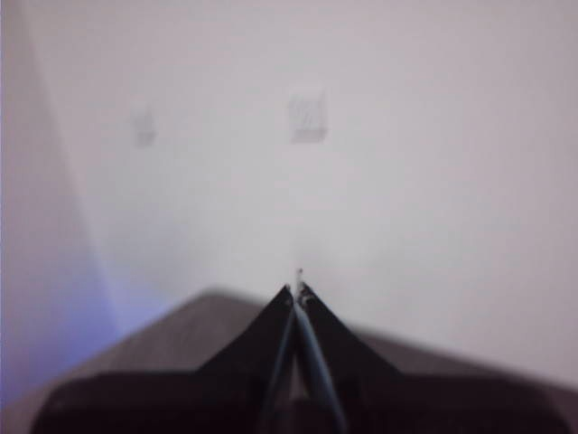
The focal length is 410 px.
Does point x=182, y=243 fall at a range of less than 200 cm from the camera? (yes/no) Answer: Yes
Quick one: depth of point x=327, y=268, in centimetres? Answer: 96.4 cm
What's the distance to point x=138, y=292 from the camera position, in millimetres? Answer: 1456 mm
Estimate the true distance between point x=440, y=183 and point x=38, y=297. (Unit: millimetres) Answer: 1347 mm
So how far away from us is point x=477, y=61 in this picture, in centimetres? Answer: 65.1 cm
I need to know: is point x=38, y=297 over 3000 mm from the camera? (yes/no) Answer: No
